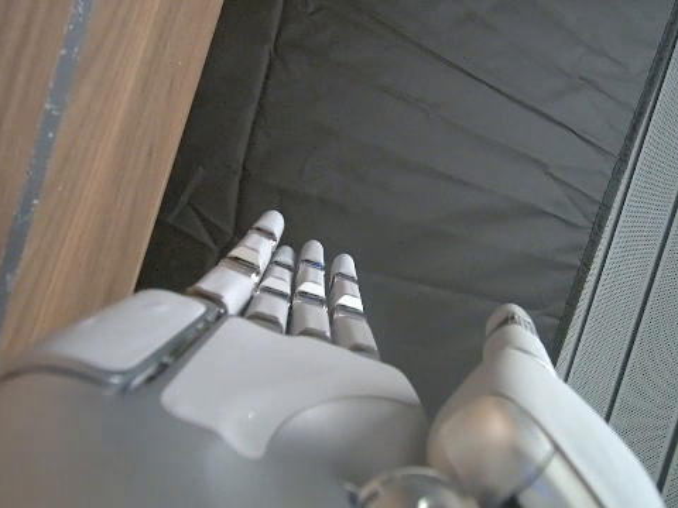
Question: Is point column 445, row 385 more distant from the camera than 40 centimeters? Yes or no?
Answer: yes

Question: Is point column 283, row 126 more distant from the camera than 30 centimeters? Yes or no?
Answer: yes

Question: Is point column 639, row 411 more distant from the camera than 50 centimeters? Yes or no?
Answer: yes

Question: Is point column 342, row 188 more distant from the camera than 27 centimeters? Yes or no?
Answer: yes

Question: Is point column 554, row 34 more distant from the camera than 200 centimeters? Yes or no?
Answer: no

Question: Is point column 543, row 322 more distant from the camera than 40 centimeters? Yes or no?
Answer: yes

